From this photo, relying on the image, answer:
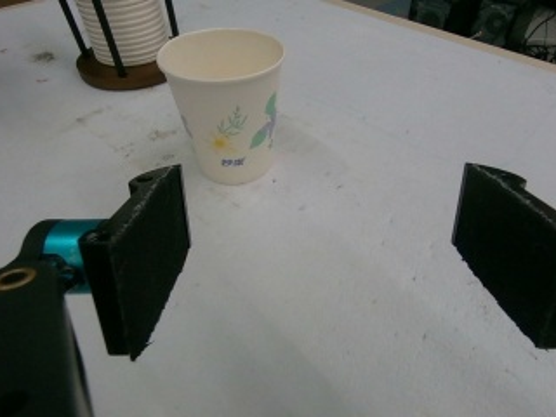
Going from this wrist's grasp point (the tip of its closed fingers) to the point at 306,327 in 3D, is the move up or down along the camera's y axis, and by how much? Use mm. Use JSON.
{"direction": "down", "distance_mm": 52}

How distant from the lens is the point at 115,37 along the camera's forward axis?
1.112ft

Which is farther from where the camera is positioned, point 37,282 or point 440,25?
point 440,25

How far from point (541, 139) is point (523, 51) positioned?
1.776 metres

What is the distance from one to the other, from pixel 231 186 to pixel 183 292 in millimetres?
84

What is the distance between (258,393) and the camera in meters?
0.165

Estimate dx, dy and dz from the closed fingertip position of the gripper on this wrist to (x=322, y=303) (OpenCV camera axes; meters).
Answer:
(0.010, 0.043, 0.083)

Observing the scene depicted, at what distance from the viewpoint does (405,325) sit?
18.5 cm

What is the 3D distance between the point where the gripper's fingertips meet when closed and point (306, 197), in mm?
138

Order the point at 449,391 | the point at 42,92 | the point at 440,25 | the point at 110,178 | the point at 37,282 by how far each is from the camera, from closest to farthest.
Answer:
the point at 37,282
the point at 449,391
the point at 110,178
the point at 42,92
the point at 440,25

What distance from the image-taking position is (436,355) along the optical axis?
0.571ft

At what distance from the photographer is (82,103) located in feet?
1.106

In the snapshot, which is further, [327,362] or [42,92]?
[42,92]

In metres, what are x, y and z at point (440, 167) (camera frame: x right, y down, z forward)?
(0.117, -0.029, 0.267)

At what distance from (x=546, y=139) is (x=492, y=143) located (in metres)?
0.045

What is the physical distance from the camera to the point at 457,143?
28.7 cm

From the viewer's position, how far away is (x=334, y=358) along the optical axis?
17.5 cm

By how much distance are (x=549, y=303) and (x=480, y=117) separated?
0.923 ft

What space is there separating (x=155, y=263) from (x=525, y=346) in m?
0.178

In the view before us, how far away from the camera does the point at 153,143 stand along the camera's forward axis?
0.962 ft

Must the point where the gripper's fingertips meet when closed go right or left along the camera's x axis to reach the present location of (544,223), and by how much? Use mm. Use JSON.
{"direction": "right", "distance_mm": 41}

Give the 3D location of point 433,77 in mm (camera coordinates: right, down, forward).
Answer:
(152, -128, 361)

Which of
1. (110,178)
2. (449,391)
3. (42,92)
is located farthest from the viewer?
(42,92)

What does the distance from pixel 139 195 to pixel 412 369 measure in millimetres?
145

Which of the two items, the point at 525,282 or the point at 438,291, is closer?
the point at 525,282

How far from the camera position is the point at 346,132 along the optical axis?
298 mm

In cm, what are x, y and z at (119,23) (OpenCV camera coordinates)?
(-13.8, -16.1, 33.2)
